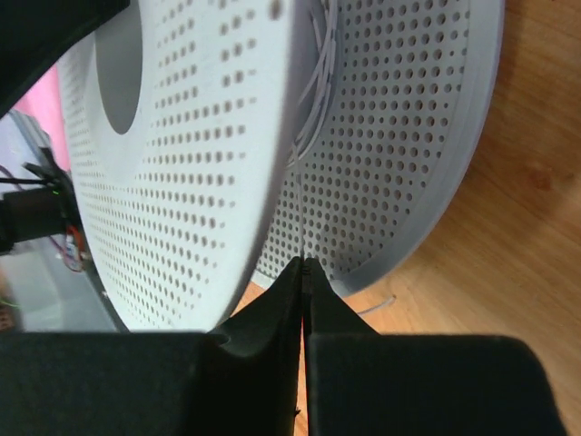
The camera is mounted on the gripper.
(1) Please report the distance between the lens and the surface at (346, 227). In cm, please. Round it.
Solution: 15
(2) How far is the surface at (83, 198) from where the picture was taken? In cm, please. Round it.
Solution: 19
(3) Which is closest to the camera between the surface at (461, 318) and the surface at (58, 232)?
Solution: surface at (461, 318)
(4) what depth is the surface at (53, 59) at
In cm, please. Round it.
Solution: 15
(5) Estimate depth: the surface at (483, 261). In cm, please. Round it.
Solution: 13
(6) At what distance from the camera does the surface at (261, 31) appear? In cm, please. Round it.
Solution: 6
